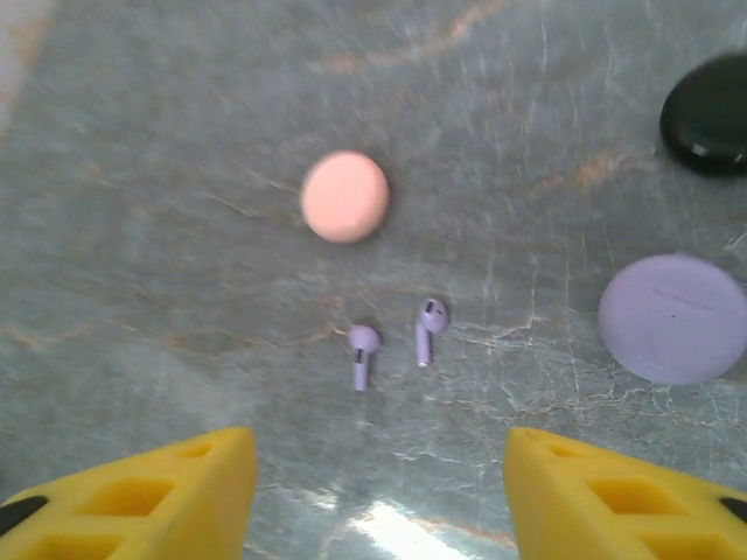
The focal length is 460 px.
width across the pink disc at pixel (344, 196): 4.9 centimeters
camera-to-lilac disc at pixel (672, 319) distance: 16.6 centimeters
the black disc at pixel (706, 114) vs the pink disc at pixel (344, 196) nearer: the black disc
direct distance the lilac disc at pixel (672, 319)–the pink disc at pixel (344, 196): 15.6 centimeters
